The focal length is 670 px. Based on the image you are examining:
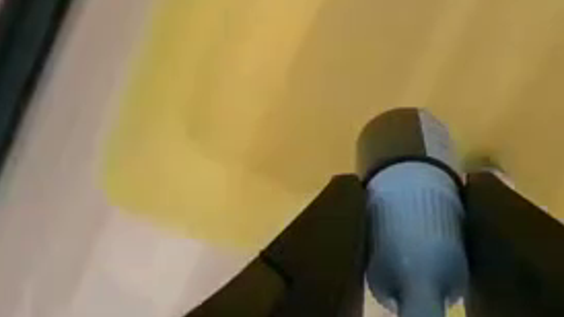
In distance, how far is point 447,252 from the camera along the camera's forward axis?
91 millimetres

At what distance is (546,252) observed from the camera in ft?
0.242

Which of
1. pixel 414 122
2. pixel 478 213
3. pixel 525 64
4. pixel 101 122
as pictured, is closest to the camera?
pixel 478 213

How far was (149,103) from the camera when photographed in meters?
0.311

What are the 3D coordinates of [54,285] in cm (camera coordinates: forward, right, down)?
(34.0, -10.7, 5.9)

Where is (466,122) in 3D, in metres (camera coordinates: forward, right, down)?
(0.295, 0.084, -0.016)

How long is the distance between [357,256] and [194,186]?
0.245 metres

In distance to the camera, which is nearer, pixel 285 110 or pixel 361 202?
pixel 361 202

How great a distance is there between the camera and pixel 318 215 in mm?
88

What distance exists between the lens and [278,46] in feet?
0.976

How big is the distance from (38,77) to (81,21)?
1.31 inches

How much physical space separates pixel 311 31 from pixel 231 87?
4.4 cm

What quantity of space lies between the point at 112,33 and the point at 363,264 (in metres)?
0.246

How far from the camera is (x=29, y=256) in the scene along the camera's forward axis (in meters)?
0.338

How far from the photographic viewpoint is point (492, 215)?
0.281ft

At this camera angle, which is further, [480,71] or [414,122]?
[480,71]

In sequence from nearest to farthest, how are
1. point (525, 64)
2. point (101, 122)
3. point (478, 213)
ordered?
point (478, 213), point (525, 64), point (101, 122)

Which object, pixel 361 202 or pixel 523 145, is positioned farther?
pixel 523 145

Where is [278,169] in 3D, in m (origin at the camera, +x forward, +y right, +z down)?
(0.311, -0.001, 0.005)

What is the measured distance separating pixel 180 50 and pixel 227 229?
8.6cm

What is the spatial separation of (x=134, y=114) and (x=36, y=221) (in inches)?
2.85

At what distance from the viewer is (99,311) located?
34.0 cm

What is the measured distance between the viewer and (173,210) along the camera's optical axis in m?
0.323
